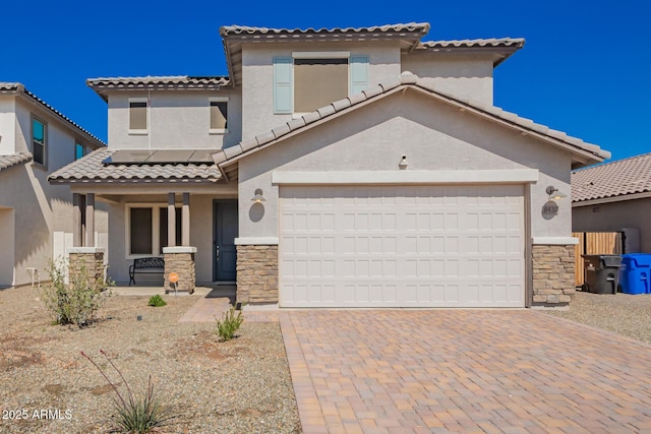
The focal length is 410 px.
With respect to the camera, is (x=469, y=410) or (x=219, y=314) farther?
(x=219, y=314)

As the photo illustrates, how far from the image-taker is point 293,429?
3938 mm

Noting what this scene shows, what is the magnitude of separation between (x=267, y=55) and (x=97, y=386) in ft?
33.3

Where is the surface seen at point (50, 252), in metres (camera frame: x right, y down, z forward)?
(-10.81, 1.40, 16.28)

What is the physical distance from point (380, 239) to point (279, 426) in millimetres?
5883

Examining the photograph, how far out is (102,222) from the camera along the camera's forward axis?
19.8m

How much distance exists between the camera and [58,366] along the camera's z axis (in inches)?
224

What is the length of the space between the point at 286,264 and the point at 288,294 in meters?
0.67

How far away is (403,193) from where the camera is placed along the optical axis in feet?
31.0

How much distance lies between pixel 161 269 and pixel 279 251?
6.94m

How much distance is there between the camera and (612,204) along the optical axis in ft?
52.9

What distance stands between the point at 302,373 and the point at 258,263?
13.5ft

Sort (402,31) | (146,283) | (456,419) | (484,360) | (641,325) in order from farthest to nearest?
(146,283) > (402,31) > (641,325) > (484,360) > (456,419)

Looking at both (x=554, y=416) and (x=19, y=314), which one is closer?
(x=554, y=416)

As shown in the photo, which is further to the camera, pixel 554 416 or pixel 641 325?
pixel 641 325

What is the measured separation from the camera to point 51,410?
14.3 ft

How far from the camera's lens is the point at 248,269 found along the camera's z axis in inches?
361

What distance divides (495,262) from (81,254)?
11363 mm

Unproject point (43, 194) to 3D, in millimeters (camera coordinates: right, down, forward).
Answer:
(-10758, -853, 15789)

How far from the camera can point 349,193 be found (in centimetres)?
944

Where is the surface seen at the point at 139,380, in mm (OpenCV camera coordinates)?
(-2307, 2035, 5148)

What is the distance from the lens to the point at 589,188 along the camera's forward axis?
1841 centimetres

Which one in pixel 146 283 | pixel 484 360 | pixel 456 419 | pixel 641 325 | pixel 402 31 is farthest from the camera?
pixel 146 283
